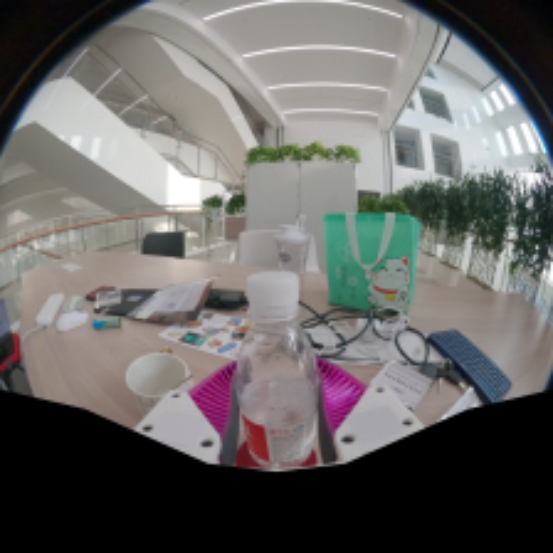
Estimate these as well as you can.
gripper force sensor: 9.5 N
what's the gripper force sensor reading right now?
the gripper force sensor reads 9.5 N.
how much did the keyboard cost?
can't tell from a photo
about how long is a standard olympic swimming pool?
an olympic swimming pool is 50 meters long.
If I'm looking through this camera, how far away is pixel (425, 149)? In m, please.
4.48
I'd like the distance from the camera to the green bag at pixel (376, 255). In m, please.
0.48
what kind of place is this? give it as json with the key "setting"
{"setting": "bright indoor atrium"}
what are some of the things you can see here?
bottle, cups, bag, keyboard, cables, papers, plants
